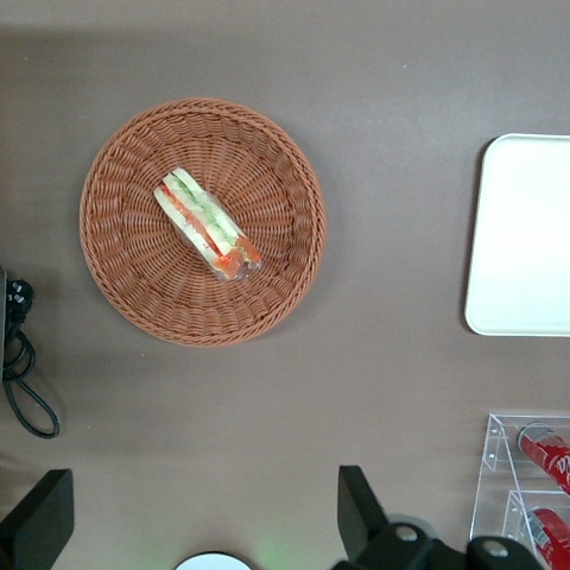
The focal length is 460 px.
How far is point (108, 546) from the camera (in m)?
0.699
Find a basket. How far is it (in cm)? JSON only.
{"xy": [127, 254], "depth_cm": 59.2}
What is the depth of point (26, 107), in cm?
57.1
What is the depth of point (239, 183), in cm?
57.8
